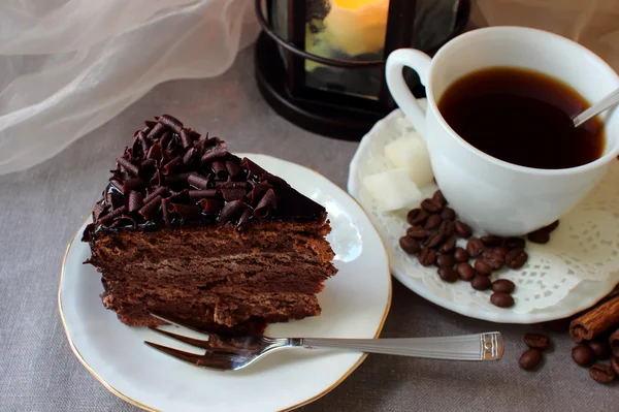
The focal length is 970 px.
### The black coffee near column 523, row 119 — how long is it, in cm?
Roughly 7.6 cm.

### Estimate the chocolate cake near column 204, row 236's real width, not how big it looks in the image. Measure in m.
It measures about 0.072 m.

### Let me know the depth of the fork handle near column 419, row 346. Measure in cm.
40.2 cm, roughly.

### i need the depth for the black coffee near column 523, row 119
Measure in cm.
Approximately 44.0 cm.

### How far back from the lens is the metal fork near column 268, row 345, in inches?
16.1 in from the camera.

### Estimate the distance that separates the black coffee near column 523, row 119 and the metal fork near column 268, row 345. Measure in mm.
They're about 154 mm apart.

